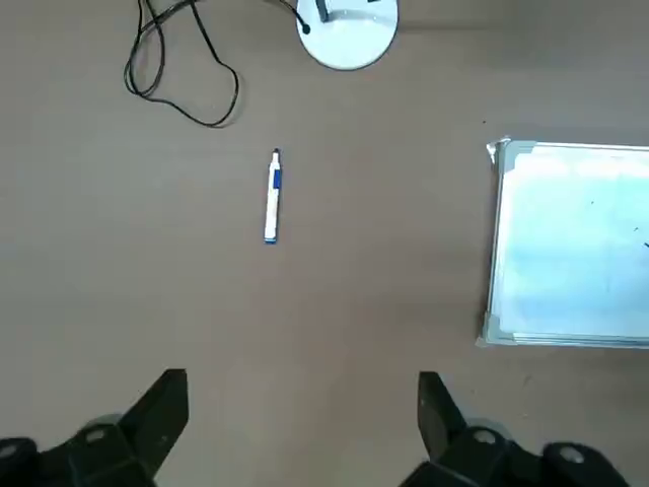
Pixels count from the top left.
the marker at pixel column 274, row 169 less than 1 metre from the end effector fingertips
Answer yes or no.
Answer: yes
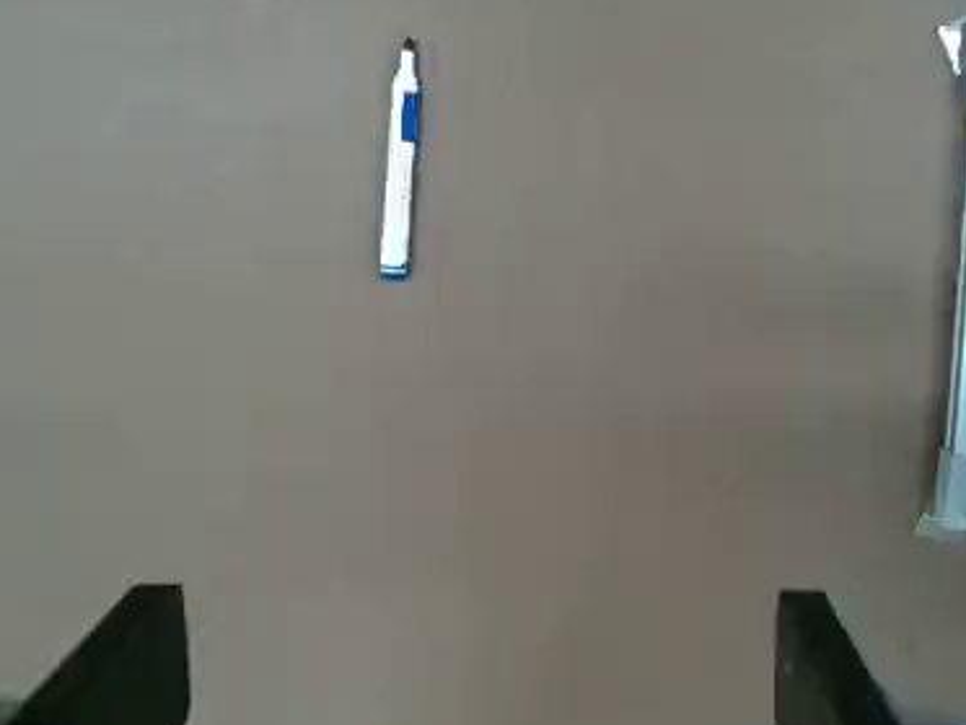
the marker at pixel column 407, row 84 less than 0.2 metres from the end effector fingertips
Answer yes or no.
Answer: no
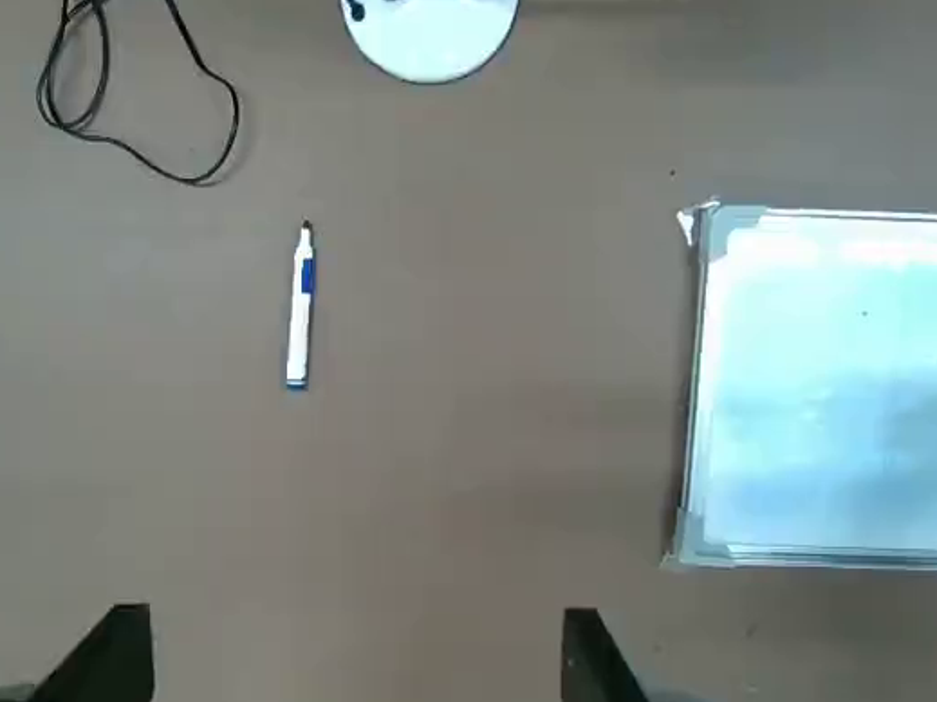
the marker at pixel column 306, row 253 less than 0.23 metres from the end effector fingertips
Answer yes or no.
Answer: no
